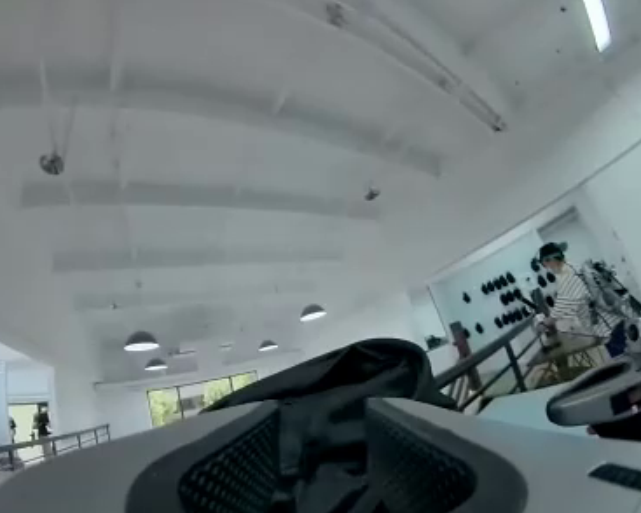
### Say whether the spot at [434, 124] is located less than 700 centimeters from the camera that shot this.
yes

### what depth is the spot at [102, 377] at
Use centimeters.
487.2 centimeters

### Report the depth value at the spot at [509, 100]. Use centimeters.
270.2 centimeters

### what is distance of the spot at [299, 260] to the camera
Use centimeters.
543.4 centimeters

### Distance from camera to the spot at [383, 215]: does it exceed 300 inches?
no

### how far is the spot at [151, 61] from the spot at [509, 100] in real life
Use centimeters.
391.9 centimeters

